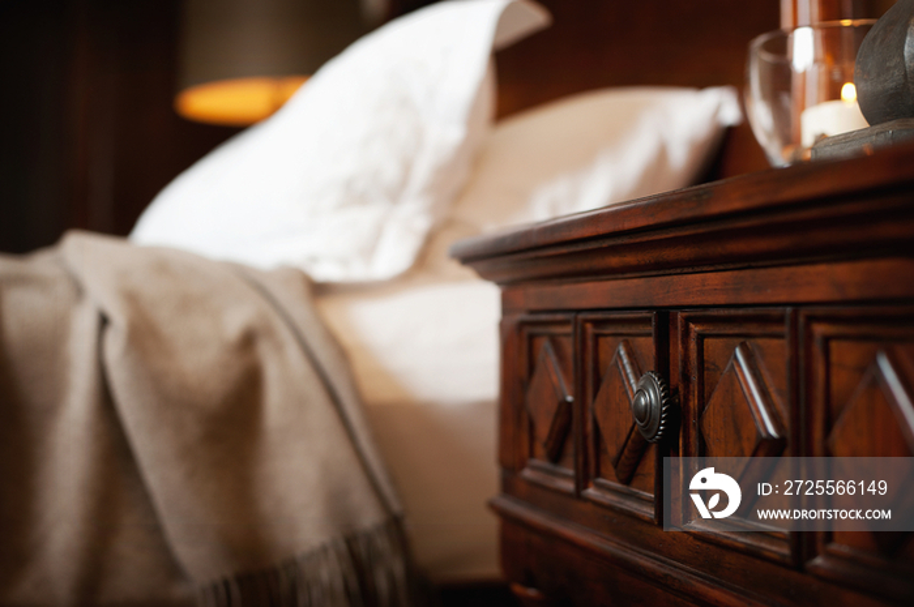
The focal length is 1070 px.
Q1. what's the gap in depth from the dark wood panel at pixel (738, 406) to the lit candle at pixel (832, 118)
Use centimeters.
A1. 22.4

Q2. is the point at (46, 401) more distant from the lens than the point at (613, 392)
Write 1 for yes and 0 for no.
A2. 1

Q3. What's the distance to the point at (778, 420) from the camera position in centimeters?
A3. 66.4

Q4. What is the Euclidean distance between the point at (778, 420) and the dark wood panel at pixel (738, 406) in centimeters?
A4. 2.9

